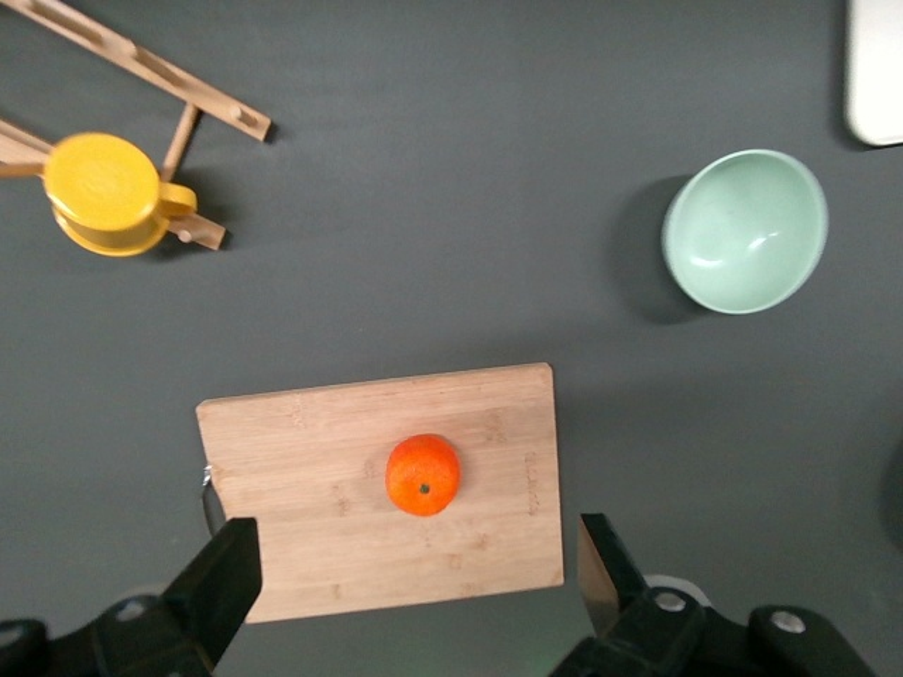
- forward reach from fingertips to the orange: 11.7 inches.
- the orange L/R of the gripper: Left.
